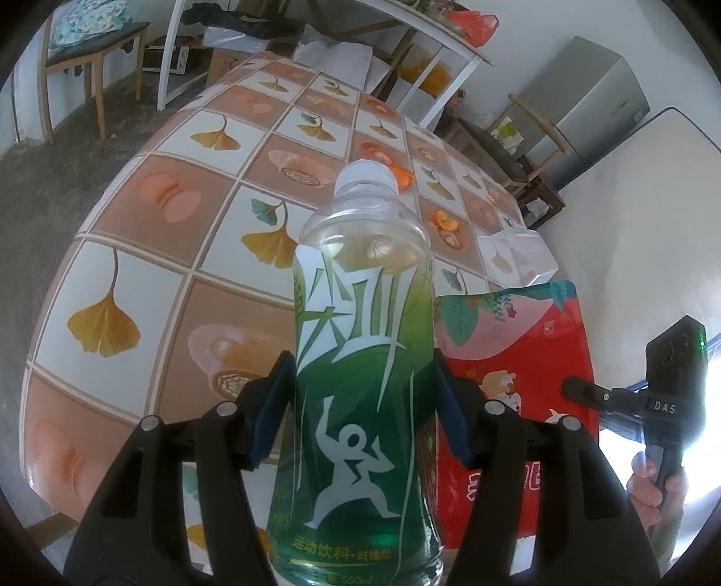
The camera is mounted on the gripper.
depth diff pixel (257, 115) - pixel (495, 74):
-126 cm
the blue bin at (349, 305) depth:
Not visible
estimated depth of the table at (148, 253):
14 cm
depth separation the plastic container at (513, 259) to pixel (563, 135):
94 cm
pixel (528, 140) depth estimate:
150 cm
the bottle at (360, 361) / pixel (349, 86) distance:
57 cm
